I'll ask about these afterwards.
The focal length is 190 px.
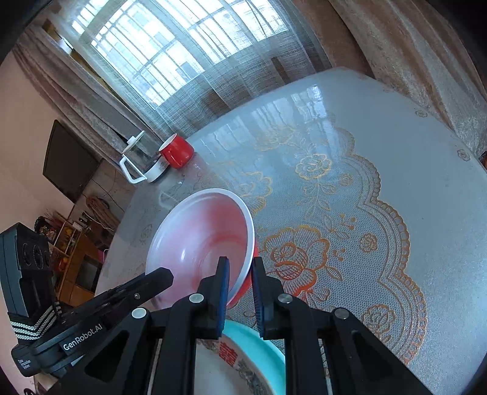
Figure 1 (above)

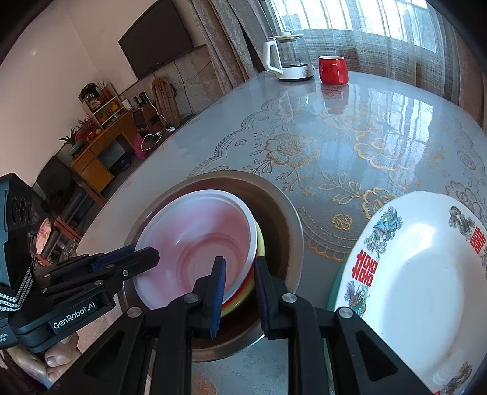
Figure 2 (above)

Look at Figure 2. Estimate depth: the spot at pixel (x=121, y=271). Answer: approximately 11 centimeters
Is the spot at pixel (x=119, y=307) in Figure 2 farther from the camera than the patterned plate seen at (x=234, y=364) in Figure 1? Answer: yes
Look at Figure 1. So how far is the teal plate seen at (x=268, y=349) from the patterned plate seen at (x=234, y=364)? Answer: approximately 4 centimeters
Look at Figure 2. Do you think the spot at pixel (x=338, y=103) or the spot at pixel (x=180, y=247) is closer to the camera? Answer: the spot at pixel (x=180, y=247)
